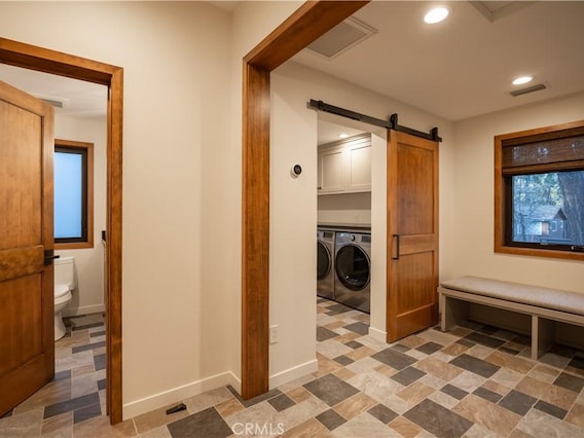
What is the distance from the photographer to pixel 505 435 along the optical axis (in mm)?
1683

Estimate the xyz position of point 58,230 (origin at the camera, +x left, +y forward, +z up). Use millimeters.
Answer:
(2709, 3293, -137)

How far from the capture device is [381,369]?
92.9 inches

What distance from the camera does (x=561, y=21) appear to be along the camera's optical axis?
181cm

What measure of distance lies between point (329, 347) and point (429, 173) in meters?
2.10

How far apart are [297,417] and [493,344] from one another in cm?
223

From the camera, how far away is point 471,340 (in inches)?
118

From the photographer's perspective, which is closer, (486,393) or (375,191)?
(486,393)

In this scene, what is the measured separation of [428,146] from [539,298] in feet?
5.67

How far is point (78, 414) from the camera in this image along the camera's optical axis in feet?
5.57

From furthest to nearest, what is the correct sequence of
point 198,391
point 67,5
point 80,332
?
1. point 80,332
2. point 198,391
3. point 67,5

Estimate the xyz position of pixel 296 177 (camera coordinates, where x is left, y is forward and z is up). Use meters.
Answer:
(-0.03, 2.17, 0.31)

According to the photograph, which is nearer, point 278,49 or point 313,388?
point 278,49

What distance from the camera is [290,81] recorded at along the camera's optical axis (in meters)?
2.16

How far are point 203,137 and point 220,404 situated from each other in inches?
66.9

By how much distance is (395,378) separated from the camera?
2226mm

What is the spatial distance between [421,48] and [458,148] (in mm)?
1936

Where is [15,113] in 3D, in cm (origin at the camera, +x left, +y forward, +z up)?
(171, 175, 65)

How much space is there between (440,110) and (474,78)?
2.44ft

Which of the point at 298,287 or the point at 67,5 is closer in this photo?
the point at 67,5

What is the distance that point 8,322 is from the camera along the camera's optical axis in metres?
1.73

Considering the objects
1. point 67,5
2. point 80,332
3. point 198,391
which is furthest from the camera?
point 80,332

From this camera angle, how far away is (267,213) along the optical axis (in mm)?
1918
